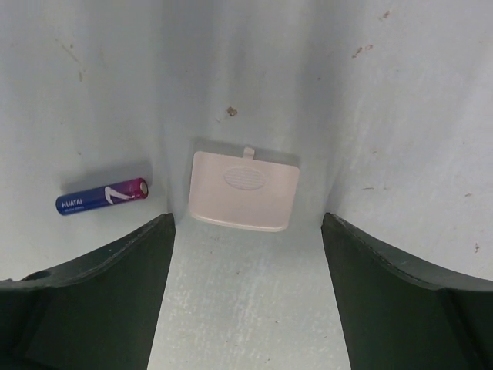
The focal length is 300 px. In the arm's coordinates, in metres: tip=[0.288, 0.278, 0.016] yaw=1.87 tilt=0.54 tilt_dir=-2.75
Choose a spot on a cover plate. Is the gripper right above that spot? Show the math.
Cover plate: pixel (245, 191)
Spot straight below the gripper: (247, 218)
Offset right in the picture ≈ -0.001 m
Offset up in the picture ≈ 0.015 m
Picture right, in the arm's axes = (cos(yaw), sin(yaw)) = (cos(1.87), sin(1.87)) = (-0.295, 0.956)
Picture up, in the arm's axes = (-sin(yaw), cos(yaw)) = (-0.956, -0.295)
Move = offset right × picture right + offset up × picture up = -0.001 × (-0.295, 0.956) + 0.015 × (-0.956, -0.295) = (-0.014, -0.005) m
Target = tip + move = (0.288, 0.278) + (-0.014, -0.005) = (0.274, 0.273) m
Length of the move = √((-0.014)² + (-0.005)²) = 0.015 m
Lined up (within 0.02 m)? 0.015 < 0.02, so yes
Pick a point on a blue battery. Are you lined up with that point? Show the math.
Blue battery: pixel (102, 196)
Spot straight below the gripper: (247, 218)
Offset right in the picture ≈ -0.066 m
Offset up in the picture ≈ 0.016 m
Picture right, in the arm's axes = (cos(yaw), sin(yaw)) = (cos(1.87), sin(1.87)) = (-0.295, 0.956)
Picture up, in the arm's axes = (-sin(yaw), cos(yaw)) = (-0.956, -0.295)
Move = offset right × picture right + offset up × picture up = -0.066 × (-0.295, 0.956) + 0.016 × (-0.956, -0.295) = (0.004, -0.068) m
Target = tip + move = (0.288, 0.278) + (0.004, -0.068) = (0.292, 0.210) m
Length of the move = √(0.004² + (-0.068)²) = 0.068 m
Lined up (within 0.02 m)? 0.068 ≥ 0.02, so no
